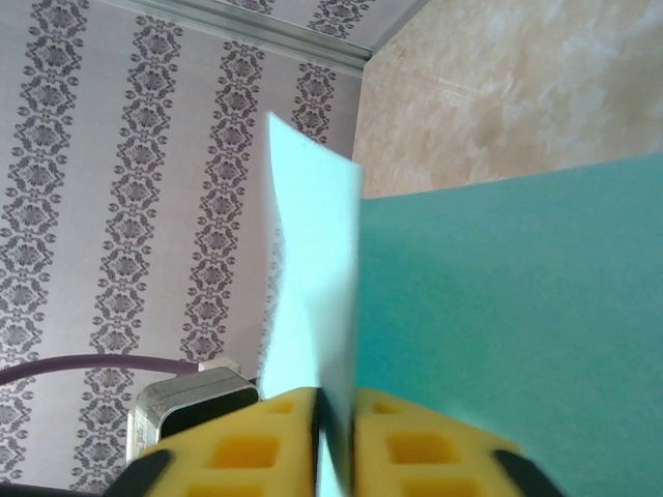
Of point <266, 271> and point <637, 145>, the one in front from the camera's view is point <637, 145>.
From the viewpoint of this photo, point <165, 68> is 65.0cm away.
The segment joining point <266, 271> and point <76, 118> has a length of 37.6cm.
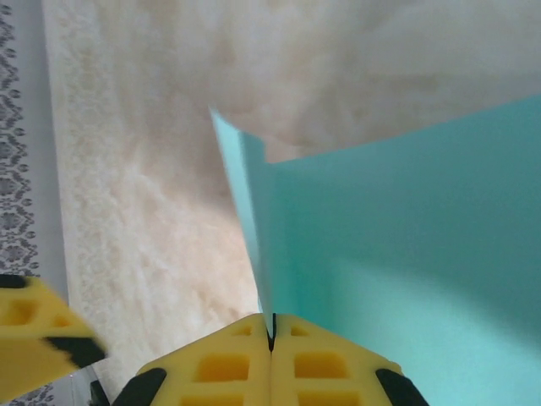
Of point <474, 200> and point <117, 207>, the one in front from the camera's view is point <474, 200>.
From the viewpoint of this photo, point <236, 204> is 17.0cm away.
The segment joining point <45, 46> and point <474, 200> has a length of 65.7cm.
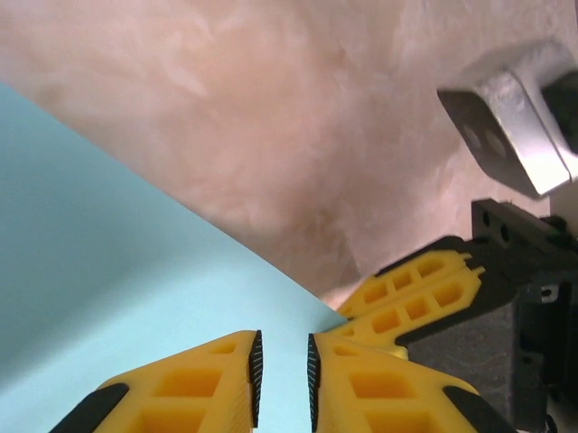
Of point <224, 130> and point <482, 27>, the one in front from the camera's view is point <224, 130>.
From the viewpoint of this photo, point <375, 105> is 20.2cm away.
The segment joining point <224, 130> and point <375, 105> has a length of 9.7cm.
